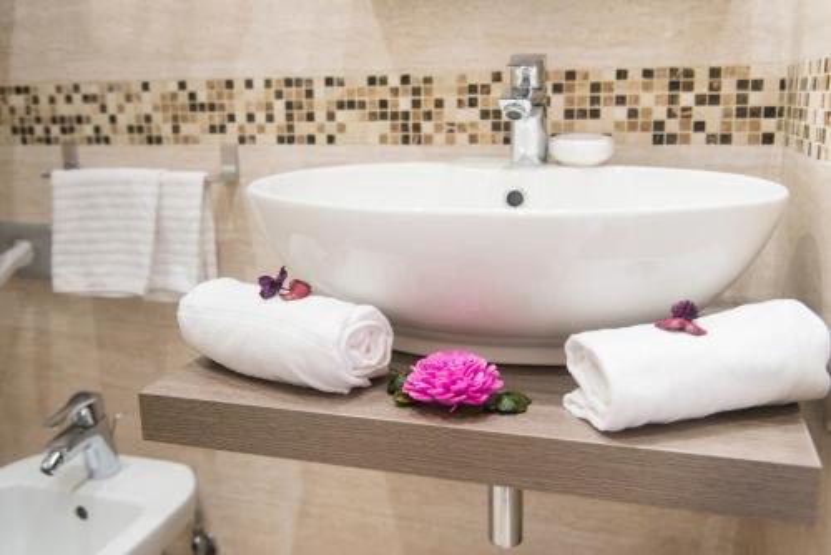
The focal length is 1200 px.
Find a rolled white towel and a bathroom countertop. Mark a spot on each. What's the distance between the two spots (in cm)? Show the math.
Rolled white towel: pixel (286, 336), depth ≈ 127.0 cm
Bathroom countertop: pixel (499, 441), depth ≈ 118.4 cm
Offset across the image ≈ 24.0 cm
Depth offset = 127.0 − 118.4 = 8.6 cm
Straight-line distance = √(offset across the image² + depth offset²) = √(24.0² + 8.6²) = 25.5 cm
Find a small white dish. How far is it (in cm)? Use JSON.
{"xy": [580, 148], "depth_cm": 159.2}
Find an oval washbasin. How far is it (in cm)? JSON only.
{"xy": [517, 251], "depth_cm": 121.0}
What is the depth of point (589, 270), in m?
1.22
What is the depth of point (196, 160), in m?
1.96
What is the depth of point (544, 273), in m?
1.23
